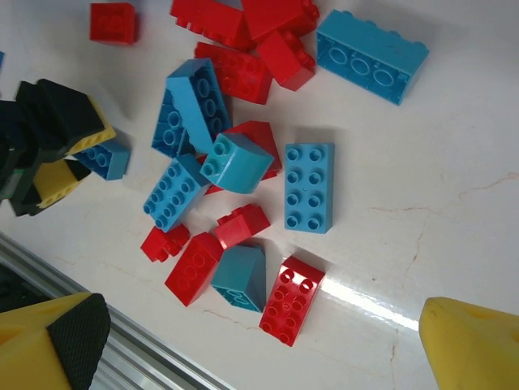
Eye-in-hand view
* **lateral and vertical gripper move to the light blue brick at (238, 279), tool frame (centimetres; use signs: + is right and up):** (-2, -10)
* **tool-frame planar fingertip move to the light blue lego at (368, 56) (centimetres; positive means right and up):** (+6, +6)
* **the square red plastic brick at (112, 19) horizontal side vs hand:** left
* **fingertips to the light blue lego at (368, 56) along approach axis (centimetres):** 13
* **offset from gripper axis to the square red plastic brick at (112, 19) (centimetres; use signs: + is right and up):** (-13, +9)
